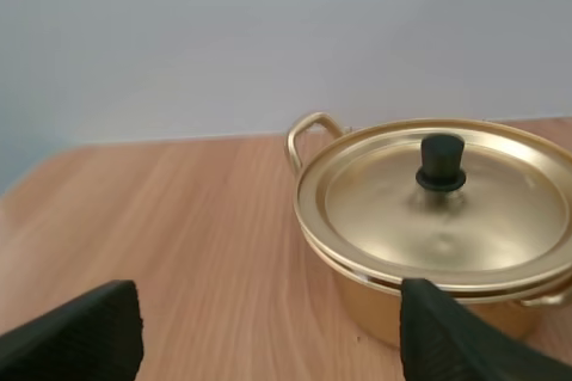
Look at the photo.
Question: For a two-finger grasp, how wide is the black knob?
Answer: 2.0 centimeters

Question: How far off is the gold pot from whoever took this picture?
Answer: 24.3 centimeters

Question: The black knob — real length?
Answer: 3.1 centimeters

Question: how far is the gold pot at (x=481, y=208) from the black knob at (x=442, y=174) in real life
Answer: 2.7 centimeters

